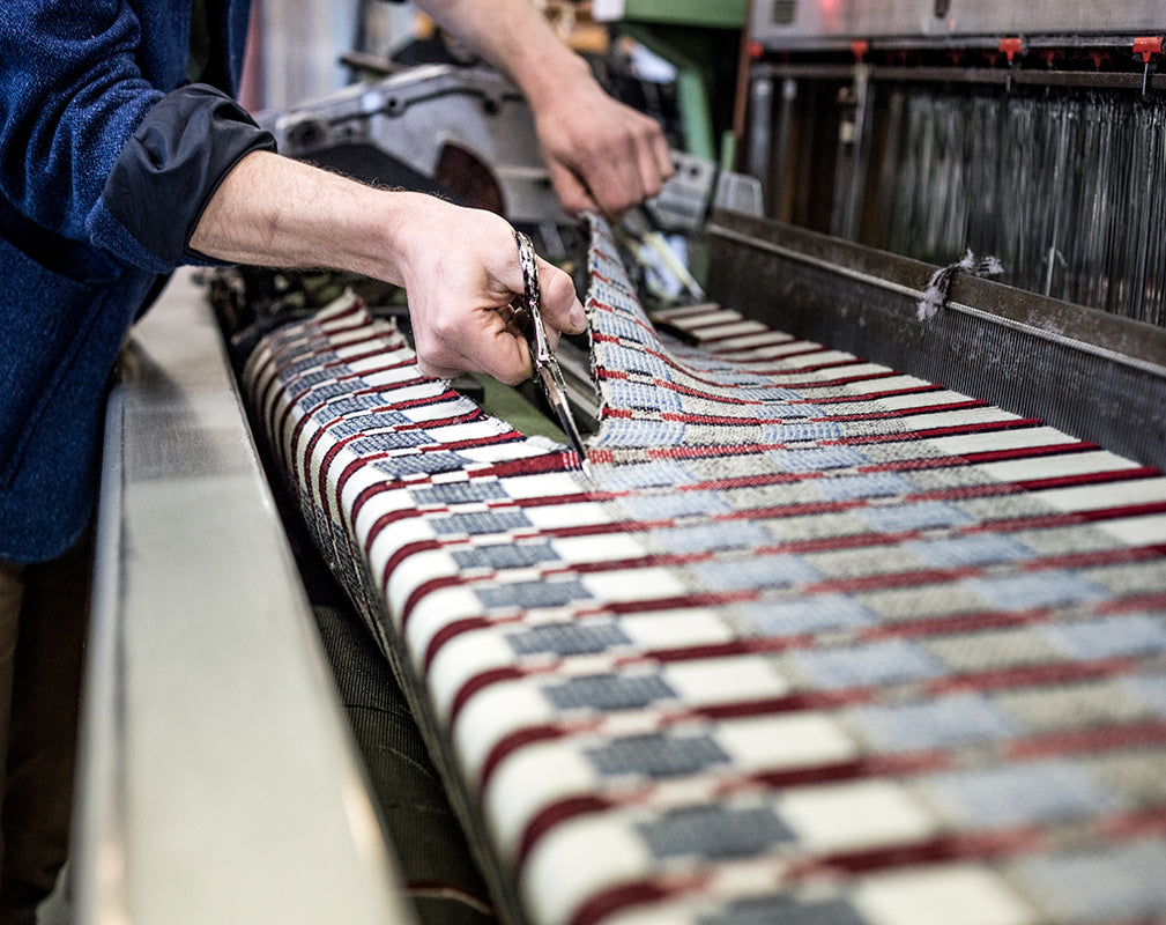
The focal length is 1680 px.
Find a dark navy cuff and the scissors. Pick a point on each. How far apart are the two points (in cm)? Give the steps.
Dark navy cuff: pixel (178, 168), depth ≈ 111.1 cm
Scissors: pixel (542, 348), depth ≈ 107.3 cm
Difference in the image plane ≈ 27.0 cm
Depth difference = 111.1 − 107.3 = 3.8 cm
Total distance = √(difference in the image plane² + depth difference²) = √(27.0² + 3.8²) = 27.3 cm
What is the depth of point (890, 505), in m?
0.983
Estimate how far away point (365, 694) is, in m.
1.081
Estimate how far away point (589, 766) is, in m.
0.772
